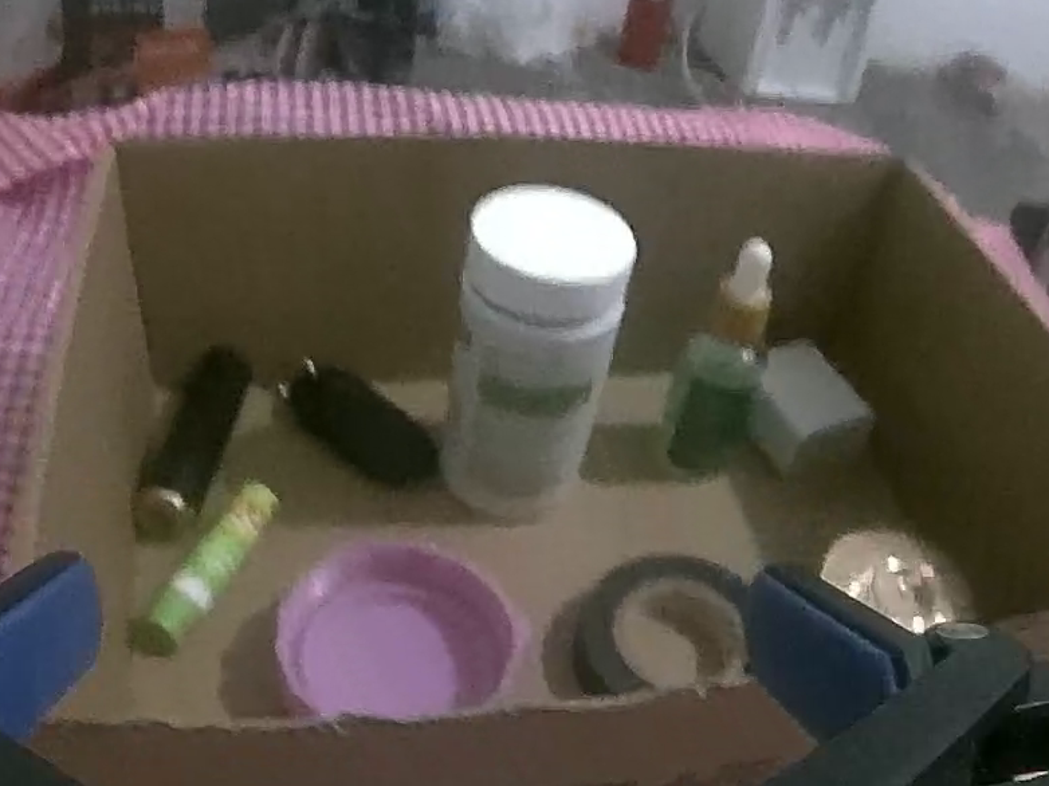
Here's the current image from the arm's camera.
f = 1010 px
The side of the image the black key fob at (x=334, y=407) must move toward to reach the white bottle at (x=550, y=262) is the right.
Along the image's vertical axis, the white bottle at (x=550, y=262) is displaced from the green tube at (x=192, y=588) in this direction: up.
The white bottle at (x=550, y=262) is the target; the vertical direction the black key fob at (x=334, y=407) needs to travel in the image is up.
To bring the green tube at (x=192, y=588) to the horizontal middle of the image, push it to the right.
